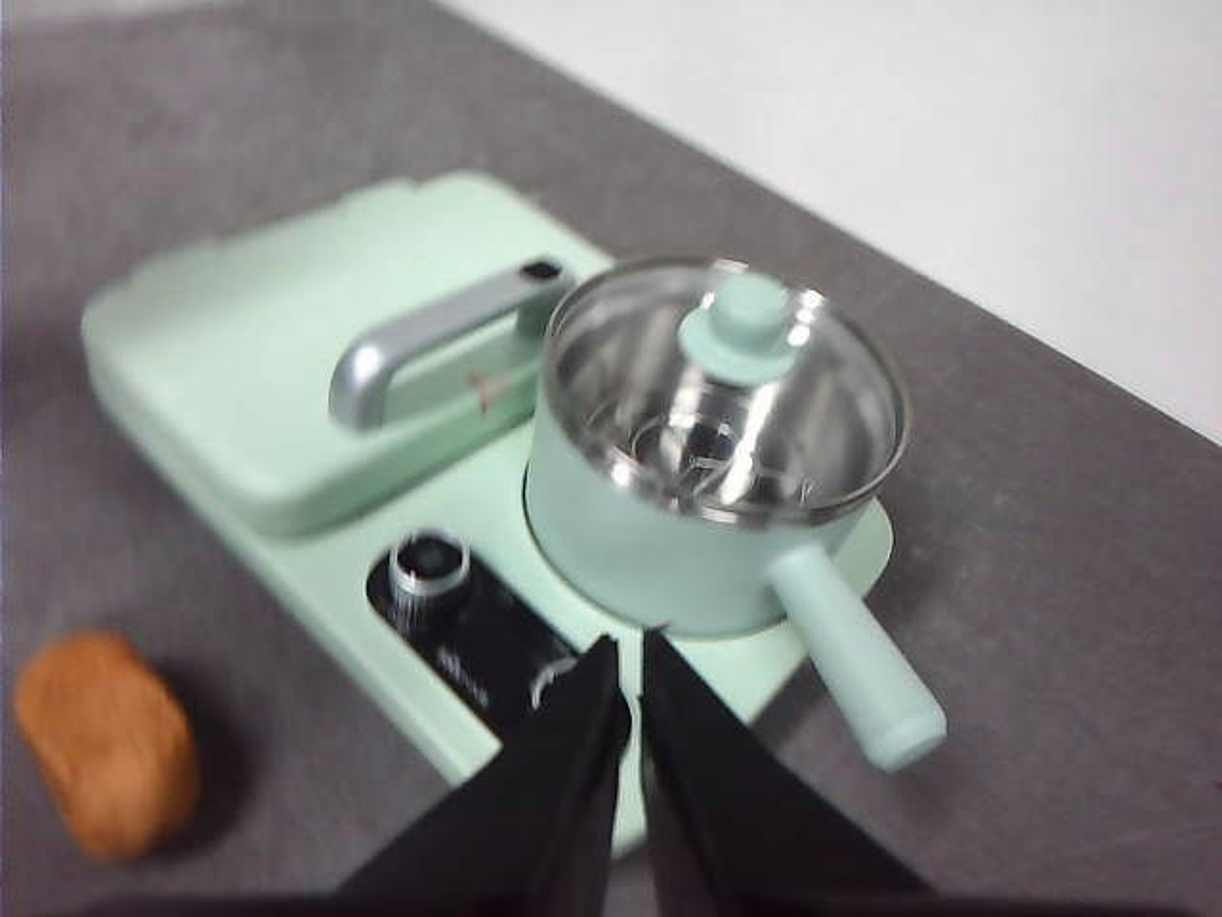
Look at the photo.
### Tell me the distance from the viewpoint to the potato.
Looks like 31.4 cm.

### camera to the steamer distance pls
That's 33.3 cm.

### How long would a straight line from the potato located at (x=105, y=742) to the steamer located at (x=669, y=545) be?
Straight line: 21.8 cm.

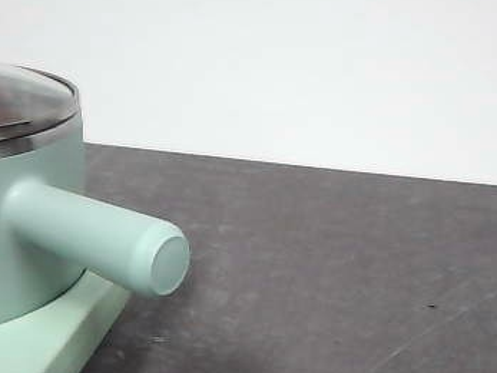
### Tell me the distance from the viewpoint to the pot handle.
Looks like 25.9 cm.

